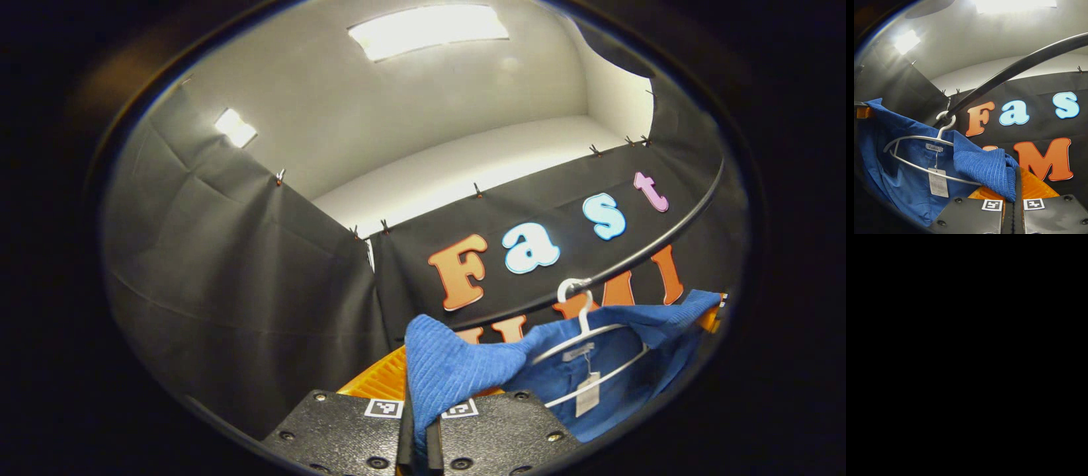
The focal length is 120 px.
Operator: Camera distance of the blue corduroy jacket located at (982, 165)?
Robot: Approx. 12.0 cm
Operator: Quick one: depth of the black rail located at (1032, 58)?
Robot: Approx. 10.5 cm
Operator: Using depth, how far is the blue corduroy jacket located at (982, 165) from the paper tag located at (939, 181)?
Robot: Approx. 14.1 cm
